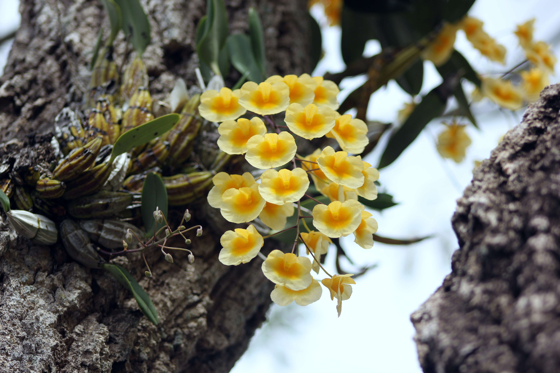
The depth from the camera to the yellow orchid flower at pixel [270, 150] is 28.2 cm.
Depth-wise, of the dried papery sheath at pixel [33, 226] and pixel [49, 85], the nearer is the dried papery sheath at pixel [33, 226].
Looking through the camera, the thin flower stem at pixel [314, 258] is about 27.8 cm away.
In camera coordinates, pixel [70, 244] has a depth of 30.0 cm.
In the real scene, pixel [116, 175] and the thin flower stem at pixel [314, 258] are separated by 15.1 cm, point to point.
